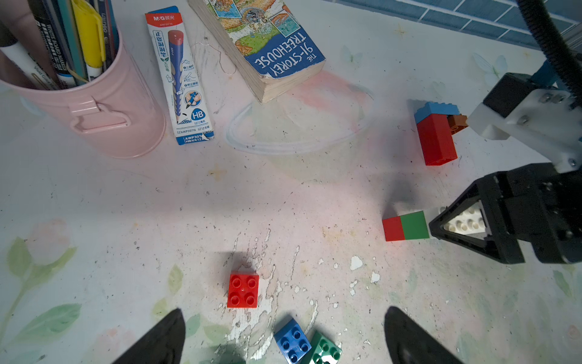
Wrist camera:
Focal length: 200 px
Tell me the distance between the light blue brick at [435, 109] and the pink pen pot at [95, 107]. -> 46.1 cm
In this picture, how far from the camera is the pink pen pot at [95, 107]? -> 16.9 cm
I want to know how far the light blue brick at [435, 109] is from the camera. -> 35.2 cm
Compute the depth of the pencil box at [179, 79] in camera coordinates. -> 27.9 cm
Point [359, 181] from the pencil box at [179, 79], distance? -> 29.7 cm
